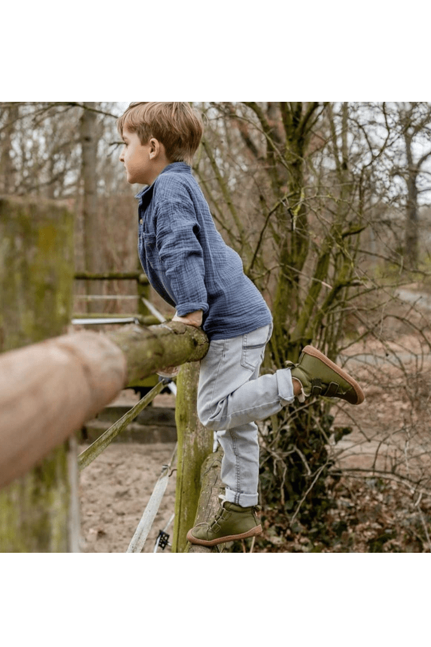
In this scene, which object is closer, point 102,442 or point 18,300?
point 18,300

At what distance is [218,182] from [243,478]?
201 cm

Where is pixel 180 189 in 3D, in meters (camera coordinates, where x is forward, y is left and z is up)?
(1.46, 0.09, 0.32)

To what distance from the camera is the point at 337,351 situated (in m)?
3.35

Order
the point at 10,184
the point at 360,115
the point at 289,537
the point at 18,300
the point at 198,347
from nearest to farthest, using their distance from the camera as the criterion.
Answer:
the point at 18,300 → the point at 198,347 → the point at 360,115 → the point at 289,537 → the point at 10,184

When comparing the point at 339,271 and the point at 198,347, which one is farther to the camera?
the point at 339,271

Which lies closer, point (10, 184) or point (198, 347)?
point (198, 347)

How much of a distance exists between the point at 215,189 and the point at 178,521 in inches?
78.3

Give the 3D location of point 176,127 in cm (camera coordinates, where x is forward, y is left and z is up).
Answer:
(161, 10, 52)

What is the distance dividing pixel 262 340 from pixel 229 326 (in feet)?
0.40

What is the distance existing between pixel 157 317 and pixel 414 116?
9.36 ft

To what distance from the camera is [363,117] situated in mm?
2893

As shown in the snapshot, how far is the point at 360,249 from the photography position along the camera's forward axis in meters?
3.26

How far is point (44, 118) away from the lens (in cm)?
352

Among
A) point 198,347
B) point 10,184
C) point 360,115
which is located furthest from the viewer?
point 10,184

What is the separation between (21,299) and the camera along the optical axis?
67 cm

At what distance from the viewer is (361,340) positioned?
10.9 feet

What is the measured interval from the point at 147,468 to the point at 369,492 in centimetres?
188

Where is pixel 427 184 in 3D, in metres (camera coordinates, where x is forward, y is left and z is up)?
(3.05, -1.08, 0.70)

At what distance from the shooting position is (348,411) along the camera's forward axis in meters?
3.67

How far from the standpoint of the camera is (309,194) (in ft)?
9.67

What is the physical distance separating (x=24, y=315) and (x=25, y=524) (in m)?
0.24

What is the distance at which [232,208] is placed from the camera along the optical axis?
127 inches
